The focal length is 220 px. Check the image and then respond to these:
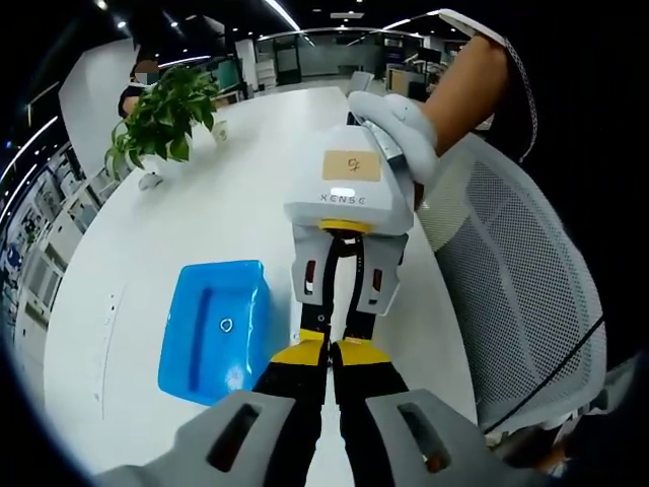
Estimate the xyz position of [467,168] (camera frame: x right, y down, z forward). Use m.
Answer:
(0.225, -0.121, 0.275)

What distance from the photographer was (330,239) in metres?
0.153

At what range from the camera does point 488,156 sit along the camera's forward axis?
230 millimetres

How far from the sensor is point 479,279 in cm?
25.7

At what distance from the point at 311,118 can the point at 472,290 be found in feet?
2.564

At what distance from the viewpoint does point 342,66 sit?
14.643 feet

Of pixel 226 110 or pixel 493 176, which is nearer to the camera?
pixel 493 176

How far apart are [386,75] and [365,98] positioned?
18.377 ft

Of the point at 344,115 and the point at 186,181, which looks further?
the point at 344,115

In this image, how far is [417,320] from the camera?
0.230 m

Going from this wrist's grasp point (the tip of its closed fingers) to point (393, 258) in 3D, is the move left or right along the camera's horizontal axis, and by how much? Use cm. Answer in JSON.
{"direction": "right", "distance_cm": 4.4}

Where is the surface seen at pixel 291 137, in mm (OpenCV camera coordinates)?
(-112, -331, 599)

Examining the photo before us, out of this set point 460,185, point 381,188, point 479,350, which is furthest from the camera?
point 460,185

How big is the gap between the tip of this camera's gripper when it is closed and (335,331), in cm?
12.3

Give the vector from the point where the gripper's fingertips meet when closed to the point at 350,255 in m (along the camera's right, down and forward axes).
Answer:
(0.015, -0.050, 0.057)

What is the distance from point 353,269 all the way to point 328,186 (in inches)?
8.09

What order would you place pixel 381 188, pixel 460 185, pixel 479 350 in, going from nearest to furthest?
pixel 381 188 → pixel 479 350 → pixel 460 185

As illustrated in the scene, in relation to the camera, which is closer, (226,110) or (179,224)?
(179,224)

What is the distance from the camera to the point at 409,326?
0.743ft

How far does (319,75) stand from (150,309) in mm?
6625

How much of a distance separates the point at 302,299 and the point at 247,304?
0.131 meters

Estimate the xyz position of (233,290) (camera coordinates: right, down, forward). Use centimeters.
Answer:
(-12.8, 6.3, 26.7)

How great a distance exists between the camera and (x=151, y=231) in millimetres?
374

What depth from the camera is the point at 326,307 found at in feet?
0.520

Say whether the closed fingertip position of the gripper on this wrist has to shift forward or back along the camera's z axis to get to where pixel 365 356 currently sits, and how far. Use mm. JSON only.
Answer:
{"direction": "back", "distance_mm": 30}

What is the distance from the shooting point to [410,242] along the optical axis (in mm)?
305

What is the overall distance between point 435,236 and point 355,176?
337 mm
